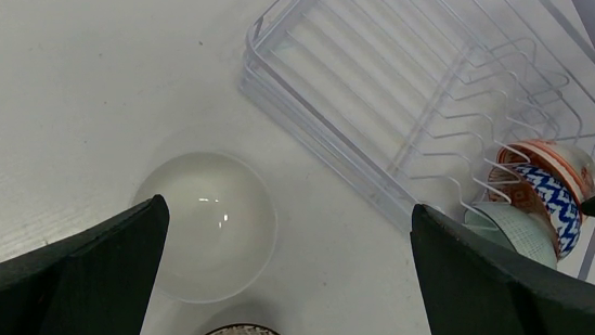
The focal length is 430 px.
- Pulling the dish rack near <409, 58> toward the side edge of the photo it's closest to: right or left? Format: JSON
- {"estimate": "right"}
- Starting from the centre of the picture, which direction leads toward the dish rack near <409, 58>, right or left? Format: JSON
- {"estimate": "right"}
